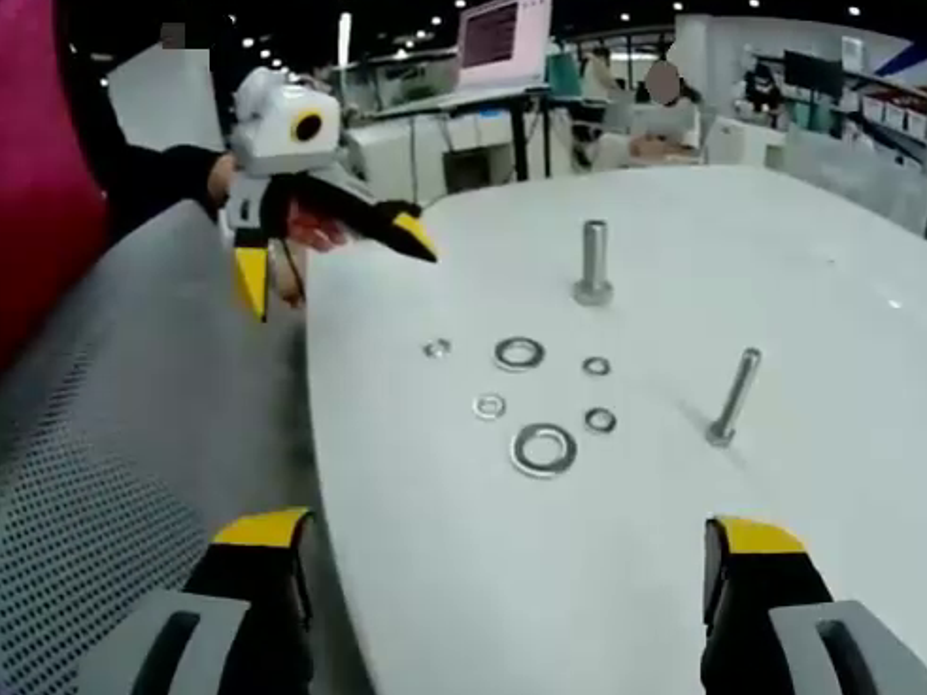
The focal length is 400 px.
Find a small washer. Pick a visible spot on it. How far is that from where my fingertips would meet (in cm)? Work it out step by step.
Where the fingertips would meet: pixel (505, 529), depth ≈ 12.5 cm
Small washer: pixel (520, 355), depth ≈ 28.2 cm
Forward = object depth − fingertip depth = 28.2 − 12.5 = 15.7 cm
Right of the fingertips ≈ 1.5 cm
Down from the fingertips ≈ -5.5 cm
Distance = √(forward² + right² + down²) = √(15.7² + 1.5² + (-5.5)²) = 16.7 cm
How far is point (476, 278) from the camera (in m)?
0.385
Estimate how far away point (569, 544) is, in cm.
16.6
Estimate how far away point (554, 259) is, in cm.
40.8
